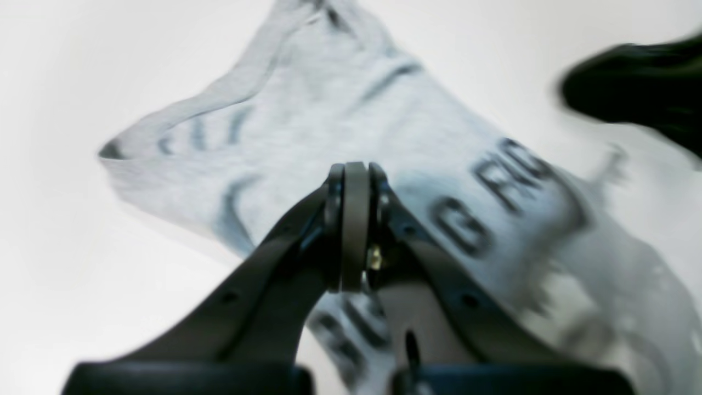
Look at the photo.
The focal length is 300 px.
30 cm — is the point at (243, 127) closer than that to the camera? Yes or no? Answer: Yes.
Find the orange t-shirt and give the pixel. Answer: I can't tell, because I don't see any orange t-shirt.
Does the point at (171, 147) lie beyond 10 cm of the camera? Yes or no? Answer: Yes.
